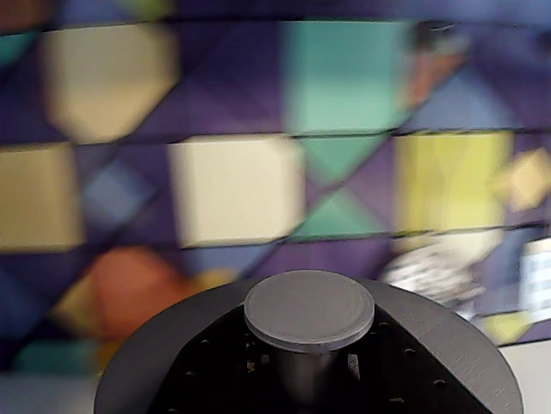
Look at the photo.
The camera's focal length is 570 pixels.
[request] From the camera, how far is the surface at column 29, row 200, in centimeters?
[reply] Approx. 29.8 cm
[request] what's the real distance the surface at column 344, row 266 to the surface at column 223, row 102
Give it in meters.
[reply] Approx. 0.118 m
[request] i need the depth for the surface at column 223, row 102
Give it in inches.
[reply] Approx. 11.4 in
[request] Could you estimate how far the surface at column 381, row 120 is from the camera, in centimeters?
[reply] Approx. 30.3 cm
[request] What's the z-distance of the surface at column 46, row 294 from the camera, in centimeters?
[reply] Approx. 31.8 cm
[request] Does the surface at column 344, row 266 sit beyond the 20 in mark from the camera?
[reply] Nope
